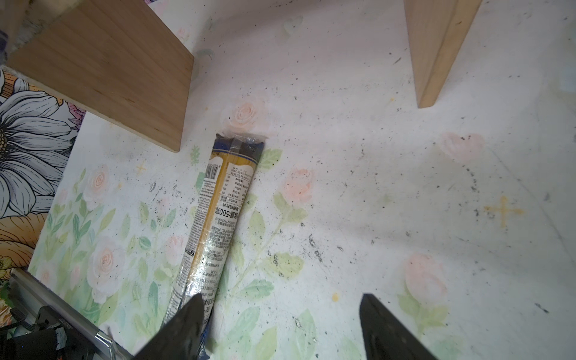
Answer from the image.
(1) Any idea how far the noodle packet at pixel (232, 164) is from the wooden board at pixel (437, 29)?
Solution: about 23.9 centimeters
